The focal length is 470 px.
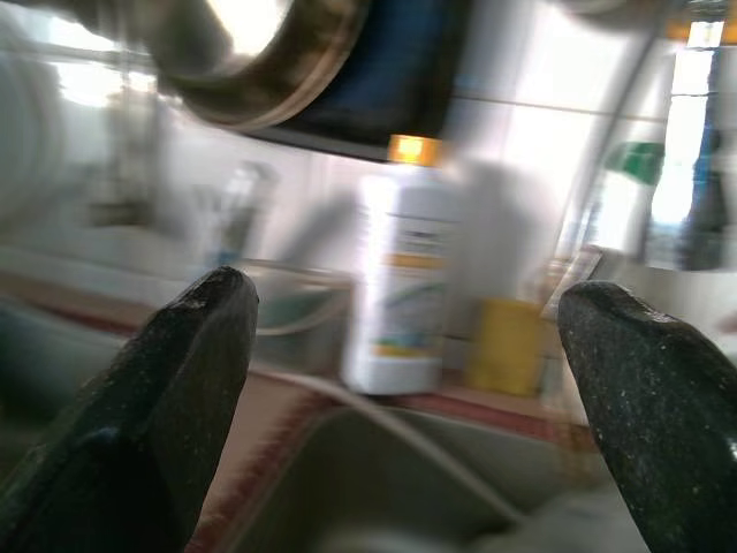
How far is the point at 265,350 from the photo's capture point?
0.408 m

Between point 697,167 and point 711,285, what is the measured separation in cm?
24.6

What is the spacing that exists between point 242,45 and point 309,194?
15.7cm

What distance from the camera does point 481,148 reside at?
1.489ft

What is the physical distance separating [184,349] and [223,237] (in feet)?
1.303

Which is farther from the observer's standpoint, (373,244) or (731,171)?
(373,244)

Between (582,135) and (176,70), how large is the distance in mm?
384

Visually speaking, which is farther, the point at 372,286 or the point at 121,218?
the point at 121,218

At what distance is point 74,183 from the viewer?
1.818 feet

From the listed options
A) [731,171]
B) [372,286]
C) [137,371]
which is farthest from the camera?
[372,286]

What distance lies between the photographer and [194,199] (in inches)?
20.68

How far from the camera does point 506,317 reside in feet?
1.458

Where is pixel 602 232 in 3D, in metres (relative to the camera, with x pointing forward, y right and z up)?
(0.401, 0.205, 0.033)

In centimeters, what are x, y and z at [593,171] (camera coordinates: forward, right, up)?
(40.0, 19.6, 8.6)

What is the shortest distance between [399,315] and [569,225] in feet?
0.633

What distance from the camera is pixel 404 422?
16.36 inches

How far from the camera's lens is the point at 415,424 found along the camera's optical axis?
0.416 m

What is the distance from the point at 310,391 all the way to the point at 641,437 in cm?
35.6

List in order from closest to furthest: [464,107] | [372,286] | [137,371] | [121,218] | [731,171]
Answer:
[137,371] < [731,171] < [372,286] < [464,107] < [121,218]

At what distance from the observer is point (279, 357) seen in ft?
1.340

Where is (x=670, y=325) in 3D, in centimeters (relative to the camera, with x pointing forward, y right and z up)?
(7.3, 4.8, -0.9)

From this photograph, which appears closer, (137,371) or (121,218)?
(137,371)

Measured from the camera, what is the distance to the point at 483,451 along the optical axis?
1.349ft
